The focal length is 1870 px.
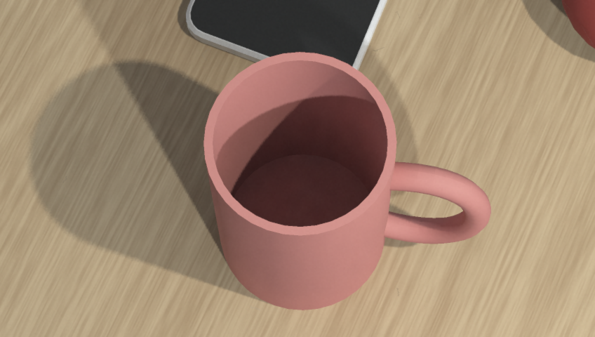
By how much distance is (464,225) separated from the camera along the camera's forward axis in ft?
2.235

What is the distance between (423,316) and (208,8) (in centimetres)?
15.2

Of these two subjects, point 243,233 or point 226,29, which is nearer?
point 243,233

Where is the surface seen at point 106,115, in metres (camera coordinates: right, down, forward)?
(-0.077, -0.021, 0.752)

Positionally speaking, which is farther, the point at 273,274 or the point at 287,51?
the point at 287,51

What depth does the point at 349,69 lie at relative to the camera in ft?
2.103

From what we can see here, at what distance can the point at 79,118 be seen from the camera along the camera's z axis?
0.752 metres

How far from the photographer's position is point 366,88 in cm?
63.9

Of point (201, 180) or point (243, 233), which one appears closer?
point (243, 233)

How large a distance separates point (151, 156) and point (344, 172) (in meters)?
0.078

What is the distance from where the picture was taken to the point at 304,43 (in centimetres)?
75.2

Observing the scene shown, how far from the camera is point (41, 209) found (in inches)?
29.17

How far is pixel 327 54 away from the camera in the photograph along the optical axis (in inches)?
29.55

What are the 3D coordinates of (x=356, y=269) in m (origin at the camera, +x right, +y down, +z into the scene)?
(0.022, 0.038, 0.696)

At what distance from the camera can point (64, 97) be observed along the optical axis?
0.755 m

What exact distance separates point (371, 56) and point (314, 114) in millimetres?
72

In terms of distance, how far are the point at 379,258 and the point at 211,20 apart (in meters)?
0.119
